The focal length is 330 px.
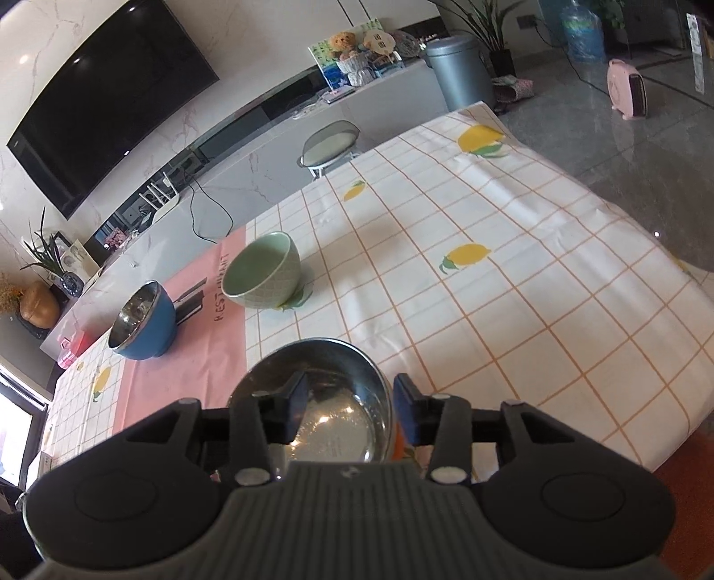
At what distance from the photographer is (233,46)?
117.4 centimetres

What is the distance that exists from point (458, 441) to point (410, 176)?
0.413 meters

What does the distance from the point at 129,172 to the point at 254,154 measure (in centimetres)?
77.3

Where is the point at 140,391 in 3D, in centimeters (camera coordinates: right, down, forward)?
(-30.9, 13.4, 40.6)

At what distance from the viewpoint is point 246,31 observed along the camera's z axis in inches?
44.87

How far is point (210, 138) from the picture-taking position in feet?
4.852

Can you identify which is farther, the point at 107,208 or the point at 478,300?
the point at 107,208

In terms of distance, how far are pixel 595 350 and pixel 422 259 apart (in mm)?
184

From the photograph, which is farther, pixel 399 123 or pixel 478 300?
pixel 399 123

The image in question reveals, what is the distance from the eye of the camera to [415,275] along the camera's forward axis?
0.312 metres

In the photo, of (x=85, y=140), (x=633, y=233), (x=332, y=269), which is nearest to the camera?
(x=633, y=233)

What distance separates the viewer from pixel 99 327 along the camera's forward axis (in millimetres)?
1712

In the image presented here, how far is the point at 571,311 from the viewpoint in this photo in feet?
0.707

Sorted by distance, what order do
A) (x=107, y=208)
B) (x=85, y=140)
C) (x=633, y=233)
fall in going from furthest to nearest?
(x=107, y=208) → (x=85, y=140) → (x=633, y=233)

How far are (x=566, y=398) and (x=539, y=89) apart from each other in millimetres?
1753

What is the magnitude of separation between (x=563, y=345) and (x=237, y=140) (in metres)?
1.752

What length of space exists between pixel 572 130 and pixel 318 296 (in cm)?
125.8

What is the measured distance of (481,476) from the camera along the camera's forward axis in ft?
0.534

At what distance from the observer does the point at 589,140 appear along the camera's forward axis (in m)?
0.890

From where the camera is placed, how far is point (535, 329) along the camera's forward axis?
0.223 m

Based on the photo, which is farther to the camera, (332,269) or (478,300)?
(332,269)

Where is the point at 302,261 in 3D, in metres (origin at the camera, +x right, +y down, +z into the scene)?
(-0.061, -0.048, 0.411)

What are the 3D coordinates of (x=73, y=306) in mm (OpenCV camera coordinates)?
(-1757, 37, 1574)
